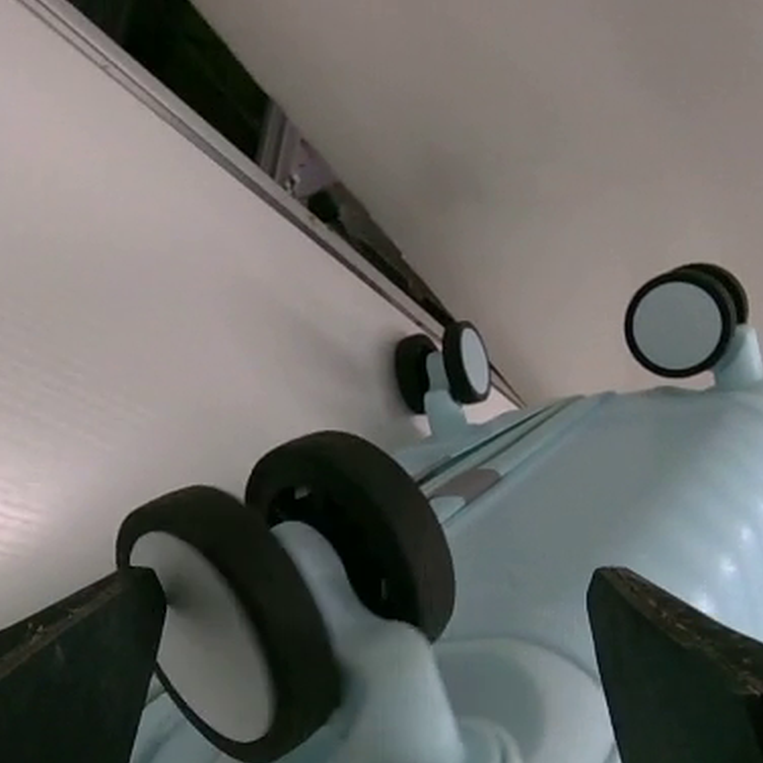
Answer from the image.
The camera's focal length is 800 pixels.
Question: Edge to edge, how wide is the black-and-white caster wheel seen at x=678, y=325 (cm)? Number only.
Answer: 5.2

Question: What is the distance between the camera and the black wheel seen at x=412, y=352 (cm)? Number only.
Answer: 53.5

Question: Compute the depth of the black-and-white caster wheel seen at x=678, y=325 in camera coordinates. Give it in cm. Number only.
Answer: 39.1

